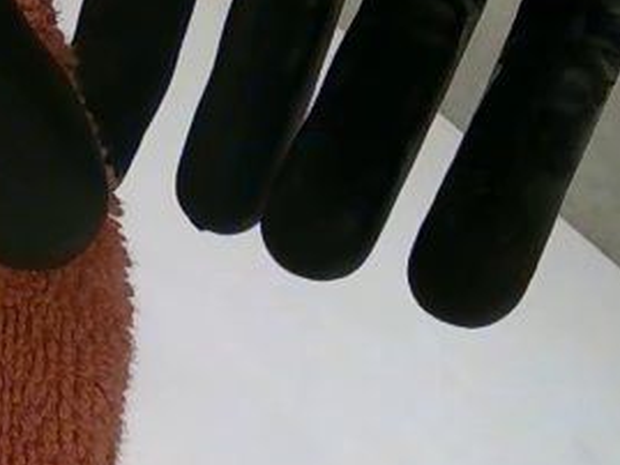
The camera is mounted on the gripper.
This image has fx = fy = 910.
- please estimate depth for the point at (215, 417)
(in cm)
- 40 centimeters or so.
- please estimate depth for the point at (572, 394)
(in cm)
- 57 centimeters or so.
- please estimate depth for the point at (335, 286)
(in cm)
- 55 centimeters or so.
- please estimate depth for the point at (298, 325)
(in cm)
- 49 centimeters or so.
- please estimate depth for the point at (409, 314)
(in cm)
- 56 centimeters or so.
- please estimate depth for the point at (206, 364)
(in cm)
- 43 centimeters or so.
